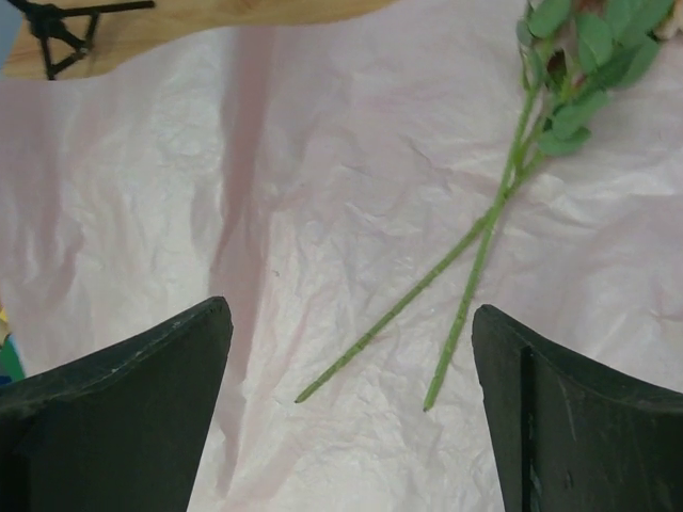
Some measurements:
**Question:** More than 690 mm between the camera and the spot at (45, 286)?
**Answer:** no

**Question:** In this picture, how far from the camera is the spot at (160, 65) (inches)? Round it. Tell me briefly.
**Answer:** The spot at (160, 65) is at a depth of 13 in.

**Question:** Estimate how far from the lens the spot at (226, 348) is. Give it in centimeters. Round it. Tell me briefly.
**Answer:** The z-distance from the camera to the spot at (226, 348) is 15 cm.

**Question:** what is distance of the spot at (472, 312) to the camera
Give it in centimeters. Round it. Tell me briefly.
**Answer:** The spot at (472, 312) lies at roughly 30 cm from the camera.

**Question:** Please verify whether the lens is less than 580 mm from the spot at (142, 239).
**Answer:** yes

